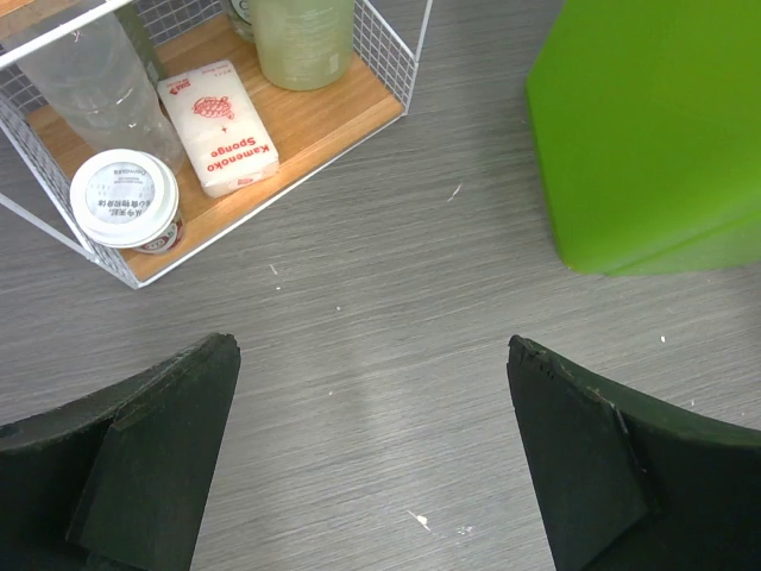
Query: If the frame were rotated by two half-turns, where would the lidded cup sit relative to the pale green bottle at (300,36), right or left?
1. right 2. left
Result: 2
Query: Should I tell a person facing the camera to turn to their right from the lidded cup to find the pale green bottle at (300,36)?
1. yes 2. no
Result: 2
